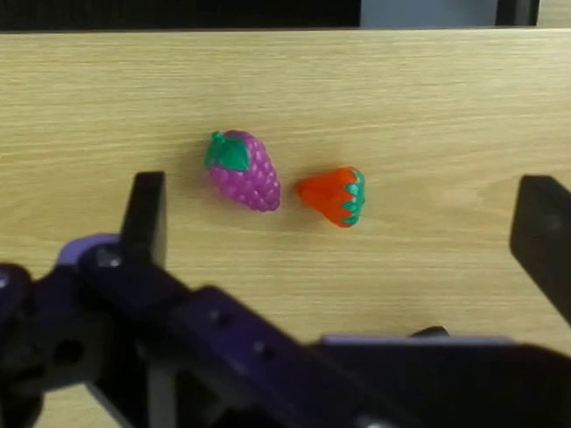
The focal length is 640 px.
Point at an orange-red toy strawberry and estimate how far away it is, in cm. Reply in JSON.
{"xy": [327, 195], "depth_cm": 48.4}
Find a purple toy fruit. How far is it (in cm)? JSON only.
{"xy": [250, 178], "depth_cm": 46.4}
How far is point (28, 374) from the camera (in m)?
0.111
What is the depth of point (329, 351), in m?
0.095
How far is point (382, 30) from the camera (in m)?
0.491
